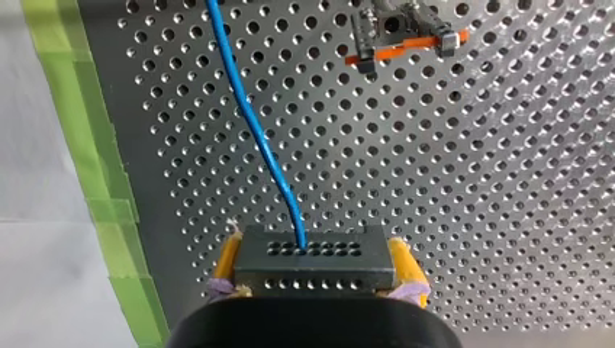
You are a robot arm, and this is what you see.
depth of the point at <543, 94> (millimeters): 318
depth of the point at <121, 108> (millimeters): 338
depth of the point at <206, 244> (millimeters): 405
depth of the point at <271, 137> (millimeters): 348
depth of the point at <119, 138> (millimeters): 352
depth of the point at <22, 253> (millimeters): 429
